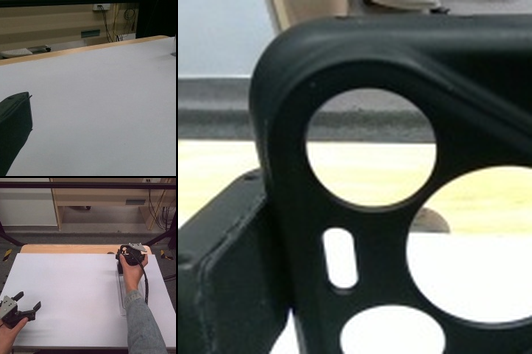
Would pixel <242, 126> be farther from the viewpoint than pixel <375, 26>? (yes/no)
Yes.
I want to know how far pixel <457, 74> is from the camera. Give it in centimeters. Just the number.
6.9
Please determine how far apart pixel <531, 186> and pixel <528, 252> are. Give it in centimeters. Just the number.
6.5
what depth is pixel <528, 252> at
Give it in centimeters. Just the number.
24.1
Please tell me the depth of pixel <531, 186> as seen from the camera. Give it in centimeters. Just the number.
29.2
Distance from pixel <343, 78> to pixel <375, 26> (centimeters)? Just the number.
0.9
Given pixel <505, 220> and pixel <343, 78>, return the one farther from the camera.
pixel <505, 220>
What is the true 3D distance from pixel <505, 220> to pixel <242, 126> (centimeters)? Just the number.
128.9
